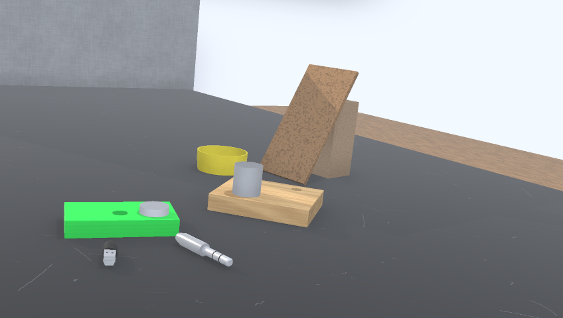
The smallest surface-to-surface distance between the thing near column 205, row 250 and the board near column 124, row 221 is 14 mm.
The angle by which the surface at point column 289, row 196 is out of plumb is 90 deg.
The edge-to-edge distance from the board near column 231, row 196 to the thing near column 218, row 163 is 63 mm.
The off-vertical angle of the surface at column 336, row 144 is 0 deg.
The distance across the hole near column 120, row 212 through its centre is 13 mm.
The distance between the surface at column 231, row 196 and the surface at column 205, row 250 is 119 mm.
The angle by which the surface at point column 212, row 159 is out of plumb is 2 deg.
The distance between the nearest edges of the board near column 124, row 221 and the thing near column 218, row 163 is 173 mm.
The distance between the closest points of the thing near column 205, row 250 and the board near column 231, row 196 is 92 mm.
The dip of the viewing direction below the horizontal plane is 12 deg.
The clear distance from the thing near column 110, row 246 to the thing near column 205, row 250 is 49 mm.
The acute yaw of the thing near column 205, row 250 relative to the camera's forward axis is 47 deg.
